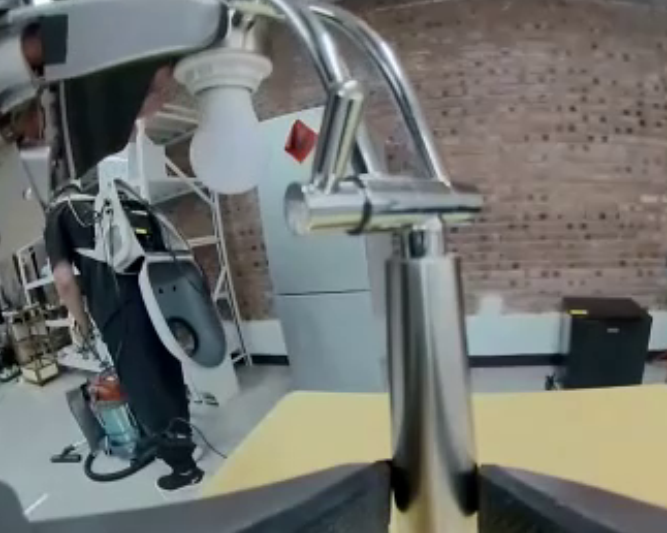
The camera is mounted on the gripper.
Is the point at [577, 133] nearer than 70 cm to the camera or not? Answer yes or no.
No.
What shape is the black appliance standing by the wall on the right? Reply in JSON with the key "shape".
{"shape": "box"}
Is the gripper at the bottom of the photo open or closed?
The gripper is closed around the shiny upright post.
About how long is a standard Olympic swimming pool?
An Olympic swimming pool is 50 metres long.
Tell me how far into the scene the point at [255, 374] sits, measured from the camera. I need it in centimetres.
About 233 cm.
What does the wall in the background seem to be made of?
Brick
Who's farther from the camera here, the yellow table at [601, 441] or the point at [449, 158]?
Looks like the point at [449, 158].
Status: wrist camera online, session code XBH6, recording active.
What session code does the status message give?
XBH6
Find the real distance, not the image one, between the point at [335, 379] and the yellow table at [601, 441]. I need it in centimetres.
That's roughly 144 cm.
